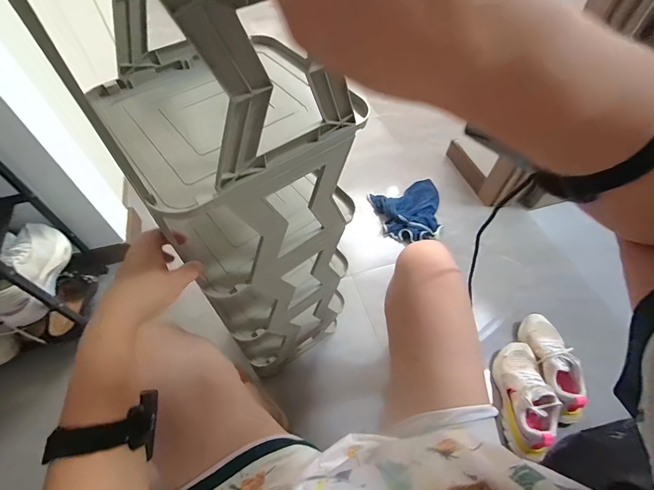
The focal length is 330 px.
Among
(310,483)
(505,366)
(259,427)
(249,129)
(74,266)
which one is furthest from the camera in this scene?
(74,266)

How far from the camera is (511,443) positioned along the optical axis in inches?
29.46

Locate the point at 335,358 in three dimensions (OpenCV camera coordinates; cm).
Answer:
(2.5, 31.6, 91.0)

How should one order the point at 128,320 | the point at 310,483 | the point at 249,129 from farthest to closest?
the point at 128,320 > the point at 310,483 > the point at 249,129

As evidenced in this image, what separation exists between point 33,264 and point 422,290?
838 millimetres

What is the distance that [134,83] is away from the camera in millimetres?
396

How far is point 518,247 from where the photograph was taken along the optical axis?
0.982 meters

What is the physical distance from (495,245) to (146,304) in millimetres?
986

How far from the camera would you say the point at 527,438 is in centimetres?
71.4

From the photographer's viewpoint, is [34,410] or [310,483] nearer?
[310,483]

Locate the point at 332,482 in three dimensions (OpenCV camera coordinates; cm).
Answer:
(0.5, 22.0, 30.4)

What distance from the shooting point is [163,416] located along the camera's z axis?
39.1 cm

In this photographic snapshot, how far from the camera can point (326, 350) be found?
0.918m

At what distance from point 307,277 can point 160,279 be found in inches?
9.33

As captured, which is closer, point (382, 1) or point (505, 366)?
point (382, 1)

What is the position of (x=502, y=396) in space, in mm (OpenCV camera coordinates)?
(430, 372, 803)

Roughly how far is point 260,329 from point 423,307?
277 mm

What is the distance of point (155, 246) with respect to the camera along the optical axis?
0.383 meters

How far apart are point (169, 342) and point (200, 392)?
0.262ft

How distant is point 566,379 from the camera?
2.649ft

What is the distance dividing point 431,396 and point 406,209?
0.731m

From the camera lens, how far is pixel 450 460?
28.1 cm

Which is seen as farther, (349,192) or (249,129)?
(349,192)
